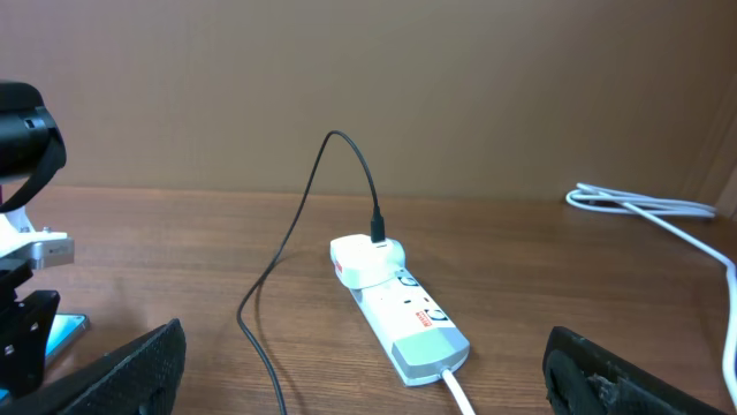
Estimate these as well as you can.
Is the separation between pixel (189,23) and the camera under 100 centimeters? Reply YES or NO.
YES.

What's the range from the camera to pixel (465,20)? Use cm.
Approx. 52.1 centimeters.

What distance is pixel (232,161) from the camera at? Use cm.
Approx. 63.4 centimeters.

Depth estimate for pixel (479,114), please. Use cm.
Approx. 57.9 centimeters.

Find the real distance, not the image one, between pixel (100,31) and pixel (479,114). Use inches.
Approx. 23.1 inches.

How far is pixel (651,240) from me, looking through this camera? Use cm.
Approx. 52.1 centimeters.

